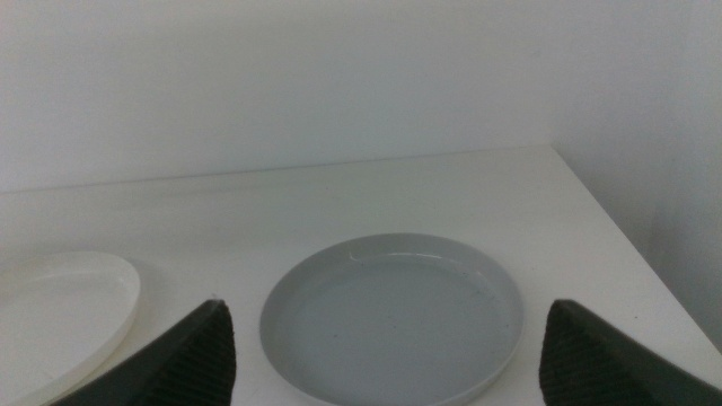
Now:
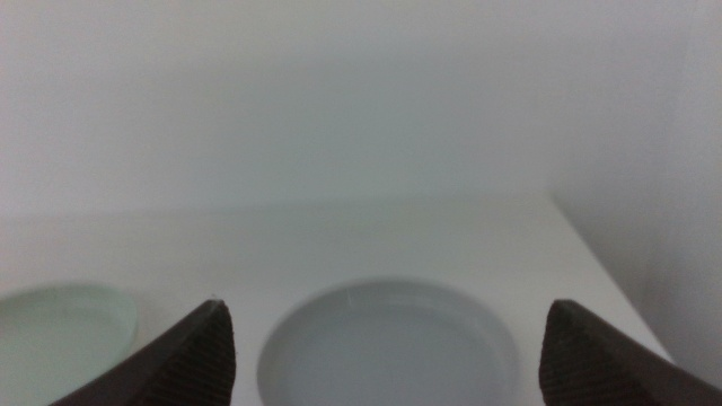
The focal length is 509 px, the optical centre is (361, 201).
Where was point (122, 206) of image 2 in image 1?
[120, 174]
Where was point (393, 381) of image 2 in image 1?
[396, 335]
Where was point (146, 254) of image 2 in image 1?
[146, 220]
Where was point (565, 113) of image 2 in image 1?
[571, 59]
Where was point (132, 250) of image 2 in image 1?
[132, 217]
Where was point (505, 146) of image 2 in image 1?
[509, 96]
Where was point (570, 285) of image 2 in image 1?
[576, 235]
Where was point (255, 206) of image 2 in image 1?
[255, 169]
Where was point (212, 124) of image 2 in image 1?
[206, 85]
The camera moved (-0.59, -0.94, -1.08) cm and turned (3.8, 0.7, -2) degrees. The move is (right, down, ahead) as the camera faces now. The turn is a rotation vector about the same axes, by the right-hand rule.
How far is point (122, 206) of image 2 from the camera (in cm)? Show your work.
Match in image 1: (120, 174)
Lens distortion: small
With the camera's turn undone = (120, 174) rotated by (-3.8, -0.7, 2) degrees = (113, 199)
Shift in x = 113 − 122 = -9 px, too small to triangulate
Depth by eye ≈ 66.8 cm
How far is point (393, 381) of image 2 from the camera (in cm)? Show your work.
Match in image 1: (396, 335)
Lens distortion: small
With the camera's turn undone = (396, 335) rotated by (-3.8, -0.7, 2) degrees = (385, 373)
Shift in x = 385 − 393 = -8 px, too small to triangulate
Depth by eye ≈ 36.7 cm
